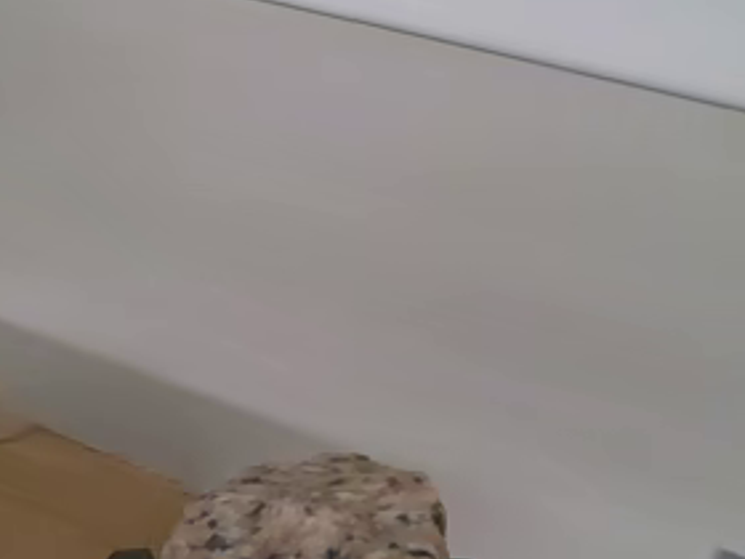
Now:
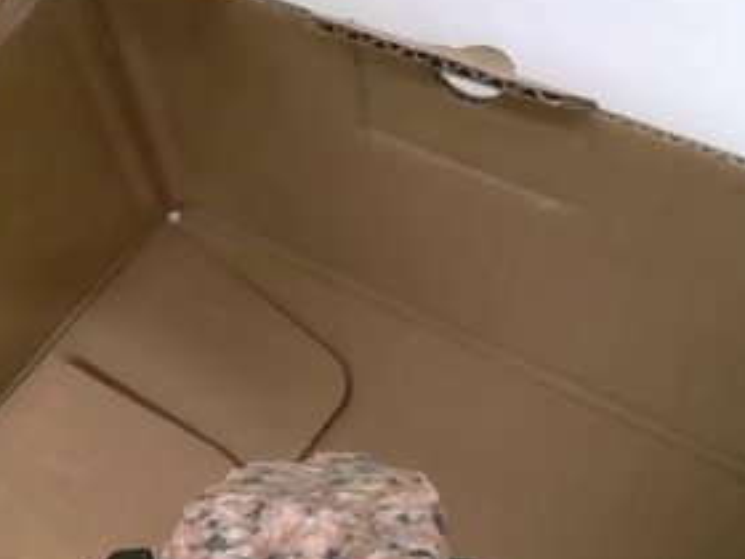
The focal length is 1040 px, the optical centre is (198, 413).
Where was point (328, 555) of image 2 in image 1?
moved
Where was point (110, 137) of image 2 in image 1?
out of view
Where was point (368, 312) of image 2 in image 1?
out of view
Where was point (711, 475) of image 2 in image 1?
out of view
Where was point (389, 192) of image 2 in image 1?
out of view
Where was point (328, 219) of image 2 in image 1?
out of view
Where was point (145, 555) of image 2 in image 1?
on the gripper
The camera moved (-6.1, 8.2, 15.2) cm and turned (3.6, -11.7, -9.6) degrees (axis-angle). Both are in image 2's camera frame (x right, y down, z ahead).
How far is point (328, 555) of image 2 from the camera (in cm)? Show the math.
Same point in image 1: it moved, so can't triangulate
Depth by eye ≈ 8.6 cm
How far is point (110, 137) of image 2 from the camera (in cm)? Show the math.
Same point in image 1: out of view, so can't triangulate
Depth by eye ≈ 30.5 cm
